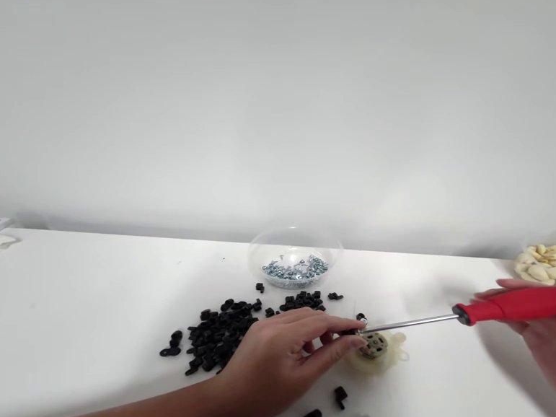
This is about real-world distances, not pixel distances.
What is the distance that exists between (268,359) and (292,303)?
0.422 ft

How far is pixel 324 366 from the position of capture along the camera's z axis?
0.176 metres

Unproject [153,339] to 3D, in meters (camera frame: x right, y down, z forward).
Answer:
(-0.144, 0.205, 0.272)

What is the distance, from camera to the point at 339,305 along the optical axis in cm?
29.3

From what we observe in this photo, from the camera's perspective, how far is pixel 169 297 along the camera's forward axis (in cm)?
32.5

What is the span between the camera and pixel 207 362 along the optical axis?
24.2 cm

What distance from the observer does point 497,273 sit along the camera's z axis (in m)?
0.316

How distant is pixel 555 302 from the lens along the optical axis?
0.160 metres

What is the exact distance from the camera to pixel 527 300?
168mm

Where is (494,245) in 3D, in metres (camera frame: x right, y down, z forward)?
(0.479, 0.105, 0.426)

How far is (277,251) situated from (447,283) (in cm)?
28.4

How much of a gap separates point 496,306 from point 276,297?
251 millimetres

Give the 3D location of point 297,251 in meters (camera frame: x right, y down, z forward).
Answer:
(0.035, 0.100, 0.390)

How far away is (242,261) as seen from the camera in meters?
0.379

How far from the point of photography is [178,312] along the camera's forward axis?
302mm
